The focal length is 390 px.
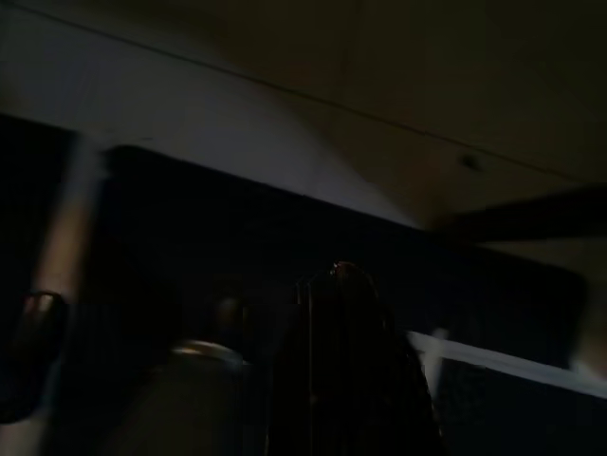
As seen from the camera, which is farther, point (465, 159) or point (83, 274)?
point (465, 159)

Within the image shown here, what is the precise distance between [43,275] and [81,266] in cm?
5.6

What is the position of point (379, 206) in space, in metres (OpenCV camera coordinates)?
(0.133, -0.025, 0.682)

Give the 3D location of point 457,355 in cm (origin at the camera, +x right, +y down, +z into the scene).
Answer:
(26.8, 23.7, 66.9)

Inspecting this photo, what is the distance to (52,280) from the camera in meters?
0.588

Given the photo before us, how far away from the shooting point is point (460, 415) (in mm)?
661

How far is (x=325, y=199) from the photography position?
0.667 meters

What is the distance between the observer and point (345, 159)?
0.685m

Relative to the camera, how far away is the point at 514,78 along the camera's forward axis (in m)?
0.834

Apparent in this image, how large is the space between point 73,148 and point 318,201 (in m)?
0.405

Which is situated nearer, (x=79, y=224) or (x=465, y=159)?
(x=79, y=224)

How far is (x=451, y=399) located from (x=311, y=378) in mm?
703

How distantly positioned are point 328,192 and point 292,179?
2.63 inches

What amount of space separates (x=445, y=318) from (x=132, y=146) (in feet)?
1.987

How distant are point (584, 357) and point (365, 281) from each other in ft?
2.712

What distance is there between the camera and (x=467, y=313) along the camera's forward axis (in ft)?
2.230

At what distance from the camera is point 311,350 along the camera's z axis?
0.074 metres

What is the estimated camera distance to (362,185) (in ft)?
2.239

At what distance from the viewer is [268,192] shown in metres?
0.653

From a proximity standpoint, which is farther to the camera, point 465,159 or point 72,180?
point 465,159

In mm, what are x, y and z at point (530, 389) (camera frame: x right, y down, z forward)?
(406, 303, 685)
